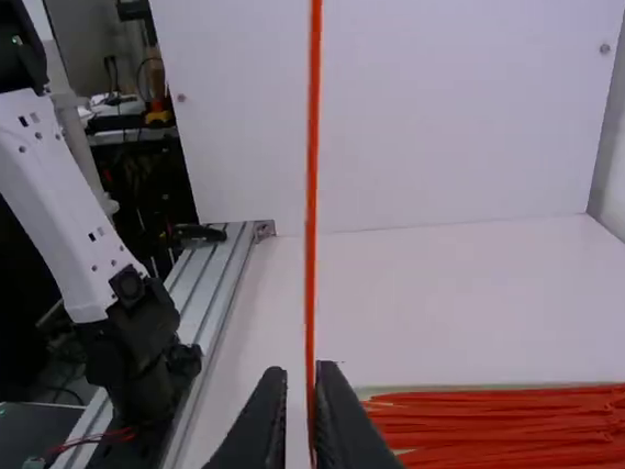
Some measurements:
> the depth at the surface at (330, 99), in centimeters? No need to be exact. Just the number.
77
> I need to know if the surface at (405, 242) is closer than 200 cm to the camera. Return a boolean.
true
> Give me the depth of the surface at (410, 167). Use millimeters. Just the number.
821
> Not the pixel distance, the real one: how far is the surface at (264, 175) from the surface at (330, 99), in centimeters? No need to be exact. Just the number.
19
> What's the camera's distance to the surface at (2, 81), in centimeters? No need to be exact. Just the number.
32
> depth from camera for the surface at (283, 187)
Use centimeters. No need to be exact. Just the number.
85
